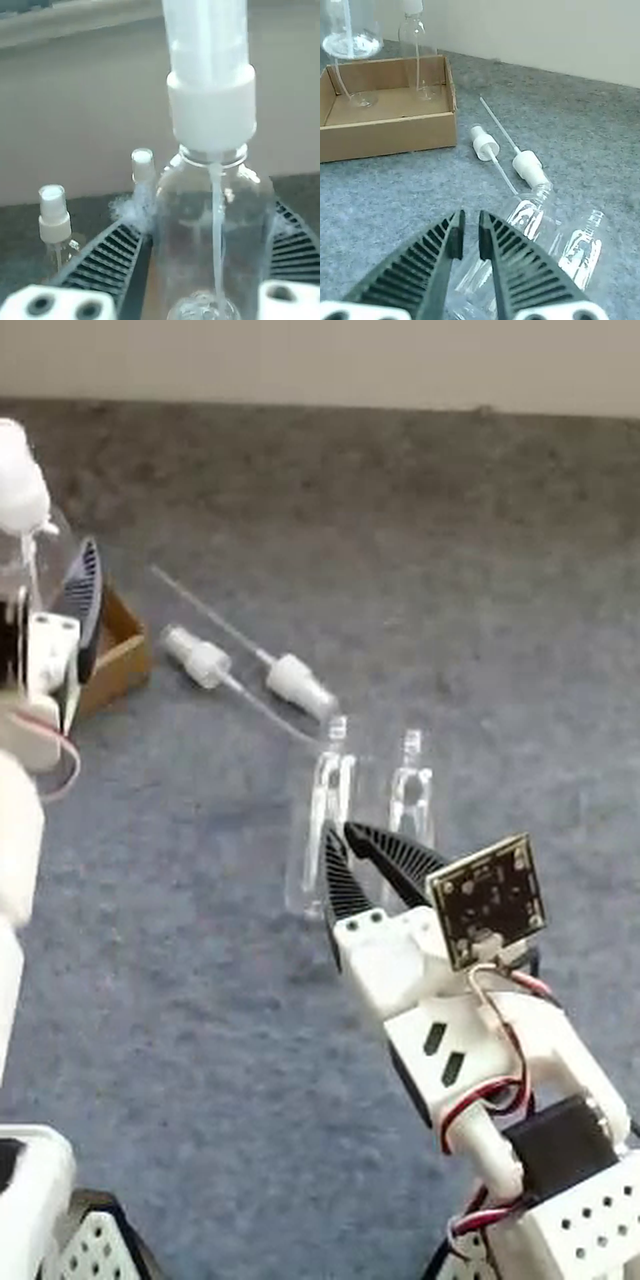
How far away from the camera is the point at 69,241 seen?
244 mm

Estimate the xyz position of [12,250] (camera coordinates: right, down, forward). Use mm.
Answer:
(-199, 124, 422)

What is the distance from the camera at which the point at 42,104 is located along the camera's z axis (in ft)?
1.320

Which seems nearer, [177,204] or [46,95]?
[177,204]

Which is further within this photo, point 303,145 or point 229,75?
point 303,145

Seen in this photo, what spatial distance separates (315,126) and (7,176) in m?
0.445

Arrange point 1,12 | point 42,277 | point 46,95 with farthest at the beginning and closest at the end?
point 46,95 > point 42,277 > point 1,12

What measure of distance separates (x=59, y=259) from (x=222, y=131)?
212 mm

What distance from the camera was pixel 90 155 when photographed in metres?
0.436

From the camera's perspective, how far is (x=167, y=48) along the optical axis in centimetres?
34.5

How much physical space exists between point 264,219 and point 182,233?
30mm

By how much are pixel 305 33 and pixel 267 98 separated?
79 mm

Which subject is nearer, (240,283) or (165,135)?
(240,283)

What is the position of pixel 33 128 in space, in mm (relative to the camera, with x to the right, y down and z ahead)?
(-174, -43, 425)

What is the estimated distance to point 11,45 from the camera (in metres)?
0.342

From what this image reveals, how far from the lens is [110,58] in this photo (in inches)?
14.15

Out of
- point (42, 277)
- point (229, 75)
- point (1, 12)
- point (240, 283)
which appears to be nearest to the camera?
point (229, 75)

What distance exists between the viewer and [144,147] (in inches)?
16.46

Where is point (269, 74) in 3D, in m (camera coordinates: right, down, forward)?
(0.127, -0.099, 0.346)

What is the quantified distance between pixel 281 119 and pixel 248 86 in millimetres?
315

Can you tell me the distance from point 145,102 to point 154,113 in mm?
18

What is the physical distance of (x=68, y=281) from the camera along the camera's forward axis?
82 mm

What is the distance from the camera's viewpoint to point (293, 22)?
1.031 ft
